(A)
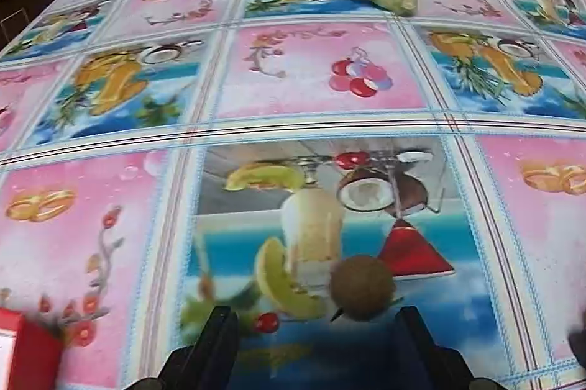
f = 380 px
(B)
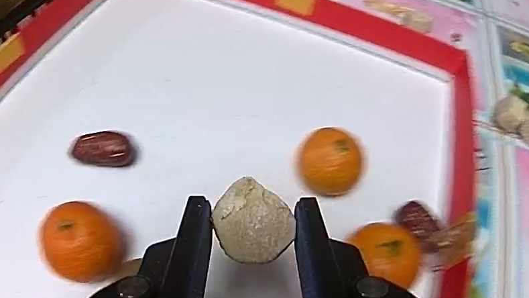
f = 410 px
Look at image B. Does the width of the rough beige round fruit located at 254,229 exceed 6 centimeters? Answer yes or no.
no
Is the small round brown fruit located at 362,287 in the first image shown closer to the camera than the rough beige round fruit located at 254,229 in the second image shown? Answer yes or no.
no
